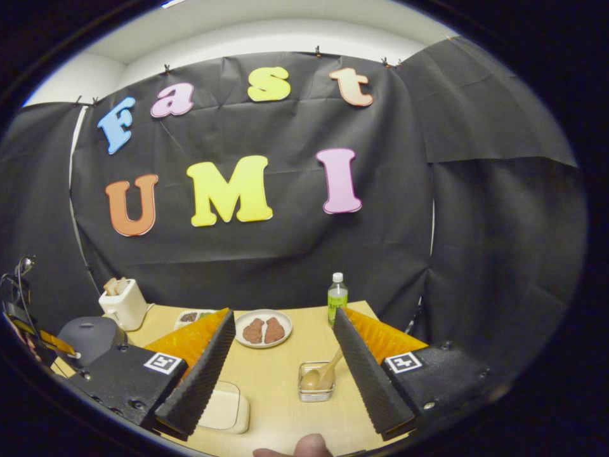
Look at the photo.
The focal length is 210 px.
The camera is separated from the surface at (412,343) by 8 centimeters.
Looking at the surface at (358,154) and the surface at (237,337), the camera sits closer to the surface at (237,337).
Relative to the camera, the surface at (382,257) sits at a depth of 86 centimeters.
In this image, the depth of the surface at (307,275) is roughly 85 centimeters.
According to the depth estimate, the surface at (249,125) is 73 centimeters from the camera.
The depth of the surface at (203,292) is 79 centimeters.
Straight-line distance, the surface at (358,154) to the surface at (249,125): 48 centimeters.
